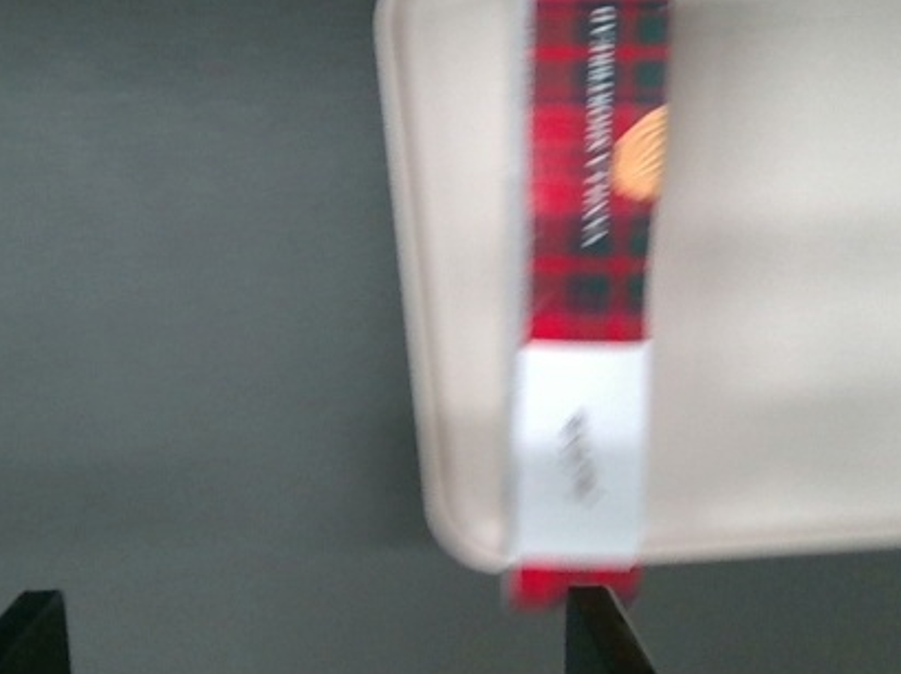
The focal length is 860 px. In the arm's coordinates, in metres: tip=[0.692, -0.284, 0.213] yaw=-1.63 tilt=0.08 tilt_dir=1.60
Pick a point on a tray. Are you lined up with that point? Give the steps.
Tray: at (897, 221)
Going straight down, the gripper lands at: (383, 355)
Error right in the image ≈ 0.209 m
Error up in the image ≈ 0.056 m
Image right, in the arm's axes = (cos(yaw), sin(yaw)) = (cos(-1.63), sin(-1.63)) = (-0.059, -0.998)
Image up, in the arm's axes = (-sin(yaw), cos(yaw)) = (0.998, -0.059)
Move = error right · image right + error up · image up = 0.209 · (-0.059, -0.998) + 0.056 · (0.998, -0.059) = (0.044, -0.212) m
New position = tip + move = (0.692, -0.284) + (0.044, -0.212) = (0.736, -0.496) m
Distance to move = √(0.044² + (-0.212)²) = 0.217 m
Lined up (within 0.02 m)? 0.217 ≥ 0.02, so no
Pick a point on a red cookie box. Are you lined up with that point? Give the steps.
Red cookie box: at (593, 155)
Going straight down, the gripper lands at: (383, 355)
Error right in the image ≈ 0.068 m
Error up in the image ≈ 0.083 m
Image right, in the arm's axes = (cos(yaw), sin(yaw)) = (cos(-1.63), sin(-1.63)) = (-0.059, -0.998)
Image up, in the arm's axes = (-sin(yaw), cos(yaw)) = (0.998, -0.059)
Move = error right · image right + error up · image up = 0.068 · (-0.059, -0.998) + 0.083 · (0.998, -0.059) = (0.079, -0.073) m
New position = tip + move = (0.692, -0.284) + (0.079, -0.073) = (0.771, -0.357) m
Distance to move = √(0.079² + (-0.073)²) = 0.108 m
Lined up (within 0.02 m)? 0.108 ≥ 0.02, so no
